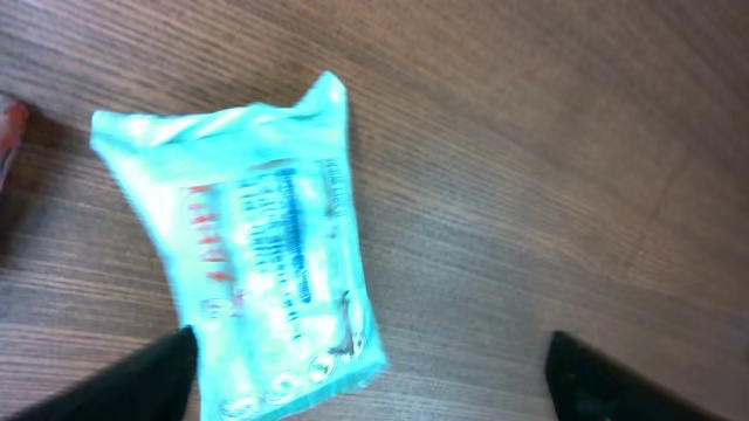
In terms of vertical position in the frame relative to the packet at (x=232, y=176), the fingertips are further down.
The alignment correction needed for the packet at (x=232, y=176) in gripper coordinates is 4.3 cm to the left and 3.2 cm up.
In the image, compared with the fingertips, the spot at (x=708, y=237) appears higher.
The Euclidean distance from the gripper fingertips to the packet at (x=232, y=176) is 6.6 cm.
